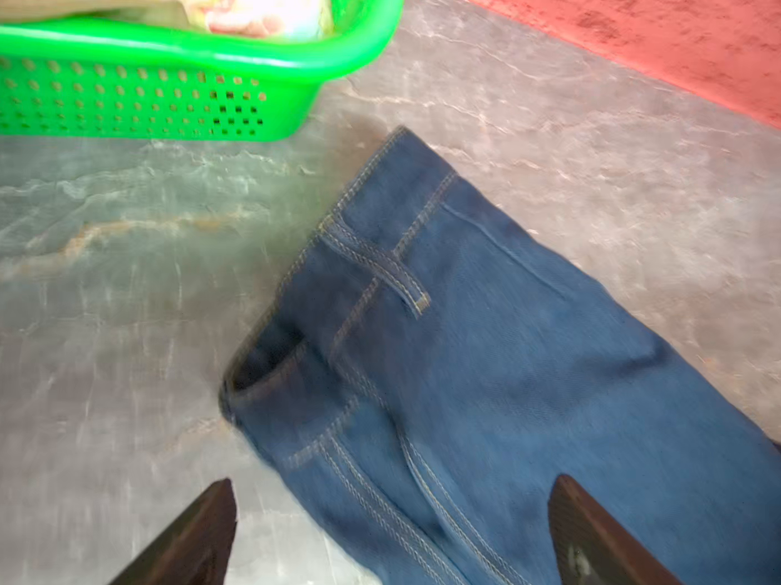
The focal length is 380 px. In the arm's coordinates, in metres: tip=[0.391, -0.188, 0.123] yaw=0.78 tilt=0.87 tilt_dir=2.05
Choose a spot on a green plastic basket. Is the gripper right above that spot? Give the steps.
Green plastic basket: pixel (70, 77)
Where the gripper would land: (321, 470)
Gap right in the picture ≈ -0.116 m
Gap up in the picture ≈ 0.140 m
Picture right, in the arm's axes = (cos(yaw), sin(yaw)) = (cos(0.78), sin(0.78)) = (0.711, 0.703)
Picture up, in the arm's axes = (-sin(yaw), cos(yaw)) = (-0.703, 0.711)
Move = gap right × picture right + gap up × picture up = -0.116 × (0.711, 0.703) + 0.140 × (-0.703, 0.711) = (-0.181, 0.018) m
Goal = tip + move = (0.391, -0.188) + (-0.181, 0.018) = (0.210, -0.170) m
Length of the move = √((-0.181)² + 0.018²) = 0.182 m
Lined up (within 0.02 m)? 0.182 ≥ 0.02, so no
